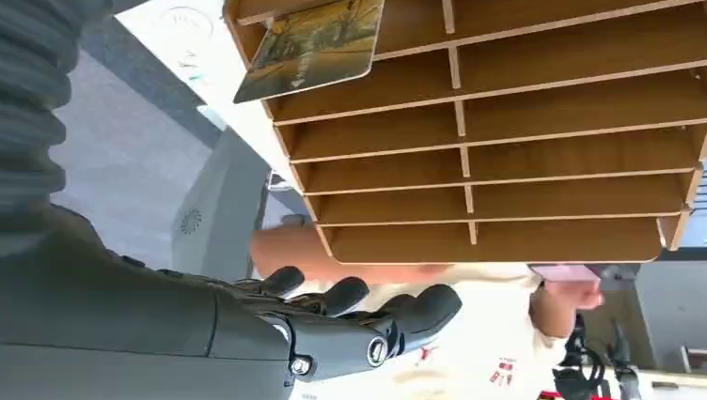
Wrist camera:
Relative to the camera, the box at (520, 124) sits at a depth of 20 centimetres.
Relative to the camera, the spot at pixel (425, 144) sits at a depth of 21 centimetres.
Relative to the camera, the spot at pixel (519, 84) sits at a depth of 18 centimetres.
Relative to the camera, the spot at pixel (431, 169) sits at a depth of 23 centimetres.
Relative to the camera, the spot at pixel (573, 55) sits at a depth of 18 centimetres.
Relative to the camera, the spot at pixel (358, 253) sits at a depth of 28 centimetres.
